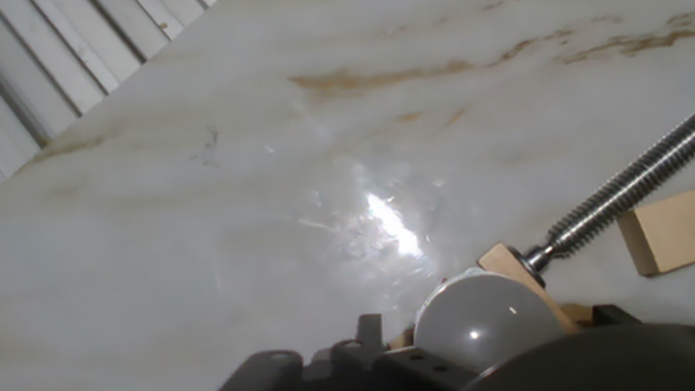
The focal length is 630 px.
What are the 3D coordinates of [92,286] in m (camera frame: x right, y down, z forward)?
(-0.132, 0.047, 0.336)

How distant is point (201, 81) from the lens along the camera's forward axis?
1.130 ft

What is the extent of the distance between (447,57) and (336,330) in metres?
0.152

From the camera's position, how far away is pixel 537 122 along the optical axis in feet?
1.037

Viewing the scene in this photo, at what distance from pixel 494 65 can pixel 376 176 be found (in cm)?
8.5

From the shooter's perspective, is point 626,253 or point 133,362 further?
point 133,362

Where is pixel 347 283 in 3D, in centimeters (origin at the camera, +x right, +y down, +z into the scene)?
(0.0, 4.5, 31.9)

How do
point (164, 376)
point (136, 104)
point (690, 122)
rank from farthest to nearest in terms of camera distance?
point (136, 104) > point (164, 376) > point (690, 122)

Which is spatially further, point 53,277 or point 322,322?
point 53,277

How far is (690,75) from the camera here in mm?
309

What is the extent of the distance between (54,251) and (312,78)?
0.164 m

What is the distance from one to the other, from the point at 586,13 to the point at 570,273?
0.135 m

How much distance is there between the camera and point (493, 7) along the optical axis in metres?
0.328

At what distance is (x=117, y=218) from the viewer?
1.115 ft

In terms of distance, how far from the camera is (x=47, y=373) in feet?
1.091

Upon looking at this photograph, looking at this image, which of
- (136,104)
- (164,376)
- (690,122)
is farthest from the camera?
(136,104)

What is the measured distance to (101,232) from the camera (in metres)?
0.340

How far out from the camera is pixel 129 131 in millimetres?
346

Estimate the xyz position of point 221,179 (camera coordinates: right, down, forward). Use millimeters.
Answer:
(-67, -9, 335)

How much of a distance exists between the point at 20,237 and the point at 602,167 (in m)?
0.306

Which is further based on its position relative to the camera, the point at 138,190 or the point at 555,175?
the point at 138,190

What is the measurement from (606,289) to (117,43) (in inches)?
11.43

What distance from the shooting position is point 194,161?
1.111 ft
